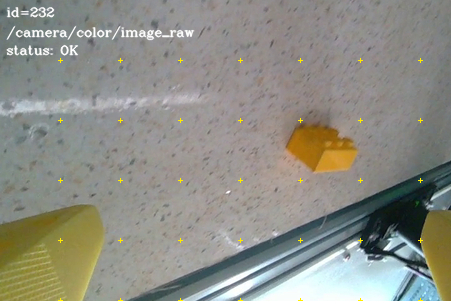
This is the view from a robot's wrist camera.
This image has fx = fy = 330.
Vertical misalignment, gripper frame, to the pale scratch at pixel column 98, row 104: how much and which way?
Jog 6 millimetres up.
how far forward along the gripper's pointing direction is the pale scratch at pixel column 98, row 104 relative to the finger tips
Estimated 64 millimetres.
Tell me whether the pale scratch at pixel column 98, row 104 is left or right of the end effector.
Left.
